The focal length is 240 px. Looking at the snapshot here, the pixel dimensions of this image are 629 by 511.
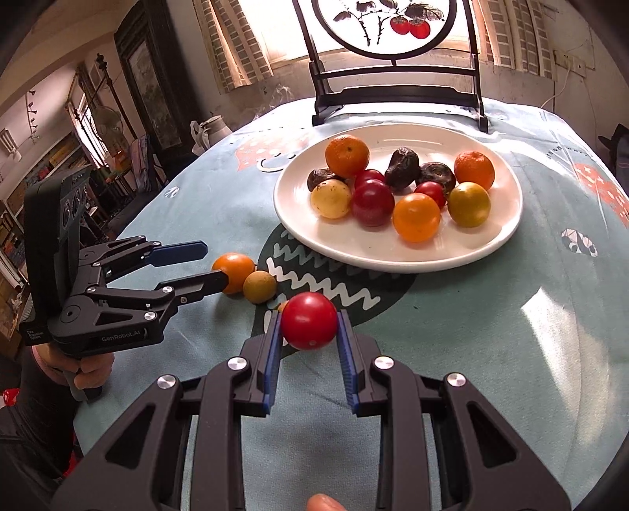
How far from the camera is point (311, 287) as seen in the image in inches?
7.53

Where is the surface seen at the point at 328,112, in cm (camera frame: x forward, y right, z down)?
(48.3, 3.8, -32.9)

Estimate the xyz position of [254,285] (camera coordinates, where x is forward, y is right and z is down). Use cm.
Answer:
(18.4, -4.4, 2.2)

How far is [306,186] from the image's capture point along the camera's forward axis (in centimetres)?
26.8

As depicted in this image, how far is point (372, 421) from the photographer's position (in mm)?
113

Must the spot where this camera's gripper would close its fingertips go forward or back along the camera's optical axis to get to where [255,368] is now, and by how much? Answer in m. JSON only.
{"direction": "back", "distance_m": 0.053}

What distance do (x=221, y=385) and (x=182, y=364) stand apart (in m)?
0.143

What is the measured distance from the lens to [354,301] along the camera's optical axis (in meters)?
0.173

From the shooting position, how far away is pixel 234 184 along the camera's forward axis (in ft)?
1.137

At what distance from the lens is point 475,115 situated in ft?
1.165

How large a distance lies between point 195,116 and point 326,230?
5.300 ft

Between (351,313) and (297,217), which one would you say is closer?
(351,313)

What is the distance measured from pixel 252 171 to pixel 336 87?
929mm

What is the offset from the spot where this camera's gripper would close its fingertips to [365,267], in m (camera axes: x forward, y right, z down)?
(0.022, 0.033, -0.030)

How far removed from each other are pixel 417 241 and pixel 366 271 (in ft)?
0.152

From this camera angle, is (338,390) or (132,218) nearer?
(338,390)

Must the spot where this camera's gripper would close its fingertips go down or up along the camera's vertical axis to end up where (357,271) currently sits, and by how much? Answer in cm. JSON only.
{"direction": "up", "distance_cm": 2.5}

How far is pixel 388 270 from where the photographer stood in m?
0.145

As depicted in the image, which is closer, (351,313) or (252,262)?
(351,313)

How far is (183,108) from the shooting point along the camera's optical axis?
1.184m

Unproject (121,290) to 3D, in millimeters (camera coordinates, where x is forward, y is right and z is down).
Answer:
(121, -125, 22)

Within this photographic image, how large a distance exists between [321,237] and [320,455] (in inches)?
6.63

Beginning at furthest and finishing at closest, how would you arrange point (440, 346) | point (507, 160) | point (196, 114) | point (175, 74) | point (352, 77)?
1. point (196, 114)
2. point (175, 74)
3. point (352, 77)
4. point (507, 160)
5. point (440, 346)

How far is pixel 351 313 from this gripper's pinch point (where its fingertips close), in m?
0.047

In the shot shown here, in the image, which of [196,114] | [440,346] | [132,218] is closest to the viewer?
[440,346]

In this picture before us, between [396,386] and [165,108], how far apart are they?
1.812 meters

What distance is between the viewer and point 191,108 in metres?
1.237
